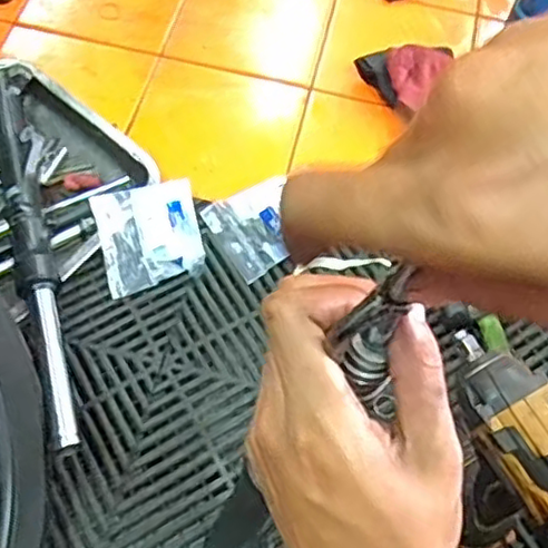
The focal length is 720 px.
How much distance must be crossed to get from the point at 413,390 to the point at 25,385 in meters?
0.449

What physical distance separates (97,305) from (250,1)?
0.482 m

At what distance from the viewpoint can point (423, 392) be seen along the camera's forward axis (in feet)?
0.854

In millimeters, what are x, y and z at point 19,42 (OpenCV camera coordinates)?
(-325, -296, 918)

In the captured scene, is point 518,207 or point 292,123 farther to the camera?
point 292,123

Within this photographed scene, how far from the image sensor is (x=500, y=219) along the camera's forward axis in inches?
5.46

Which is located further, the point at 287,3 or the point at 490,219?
the point at 287,3

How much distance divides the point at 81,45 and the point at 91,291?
1.173 feet

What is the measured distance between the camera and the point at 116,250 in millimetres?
748

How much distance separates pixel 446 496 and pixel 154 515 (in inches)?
18.30

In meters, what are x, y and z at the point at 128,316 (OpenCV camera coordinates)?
(-0.148, 0.043, 0.746)

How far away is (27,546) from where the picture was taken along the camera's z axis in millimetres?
593

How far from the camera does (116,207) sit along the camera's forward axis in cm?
74.9

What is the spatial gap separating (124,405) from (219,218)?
227mm

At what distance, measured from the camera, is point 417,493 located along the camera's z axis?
0.255 m

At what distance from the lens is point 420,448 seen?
0.855ft

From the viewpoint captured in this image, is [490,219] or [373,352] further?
[373,352]

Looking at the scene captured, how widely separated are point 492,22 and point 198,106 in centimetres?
43.5

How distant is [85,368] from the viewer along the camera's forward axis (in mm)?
724

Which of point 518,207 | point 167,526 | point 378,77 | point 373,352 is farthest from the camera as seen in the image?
point 378,77

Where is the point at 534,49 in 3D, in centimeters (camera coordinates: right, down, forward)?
(5.3, -4.6, 14.4)

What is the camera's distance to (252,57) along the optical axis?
0.926 m

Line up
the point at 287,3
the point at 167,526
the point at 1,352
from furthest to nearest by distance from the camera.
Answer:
1. the point at 287,3
2. the point at 167,526
3. the point at 1,352
